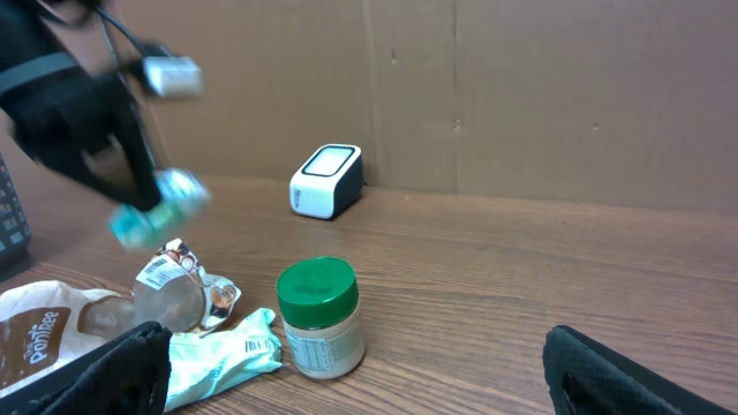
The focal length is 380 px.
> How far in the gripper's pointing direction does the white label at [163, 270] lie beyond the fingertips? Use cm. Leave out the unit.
26.9
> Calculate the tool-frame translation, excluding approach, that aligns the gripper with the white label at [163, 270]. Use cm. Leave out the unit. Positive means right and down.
[-22.5, 16.3]
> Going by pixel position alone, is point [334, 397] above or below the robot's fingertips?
below
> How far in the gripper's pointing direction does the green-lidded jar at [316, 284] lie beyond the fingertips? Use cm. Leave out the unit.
17.8
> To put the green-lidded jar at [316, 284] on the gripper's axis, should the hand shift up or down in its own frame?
down
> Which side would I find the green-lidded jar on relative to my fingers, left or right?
left
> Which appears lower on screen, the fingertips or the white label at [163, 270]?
the fingertips
